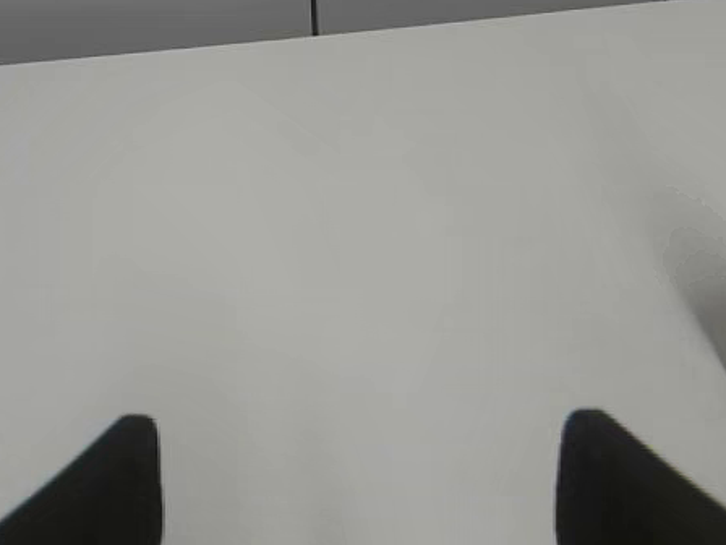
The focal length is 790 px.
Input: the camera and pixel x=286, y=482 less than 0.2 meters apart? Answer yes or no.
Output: no
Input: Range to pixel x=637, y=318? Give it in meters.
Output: about 0.476 meters
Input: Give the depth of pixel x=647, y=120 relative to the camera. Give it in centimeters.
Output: about 62.0 centimeters
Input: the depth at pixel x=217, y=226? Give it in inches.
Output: about 21.0 inches
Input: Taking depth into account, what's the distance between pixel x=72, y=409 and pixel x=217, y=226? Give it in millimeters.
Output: about 159 millimeters
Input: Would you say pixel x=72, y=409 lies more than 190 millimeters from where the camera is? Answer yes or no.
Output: yes
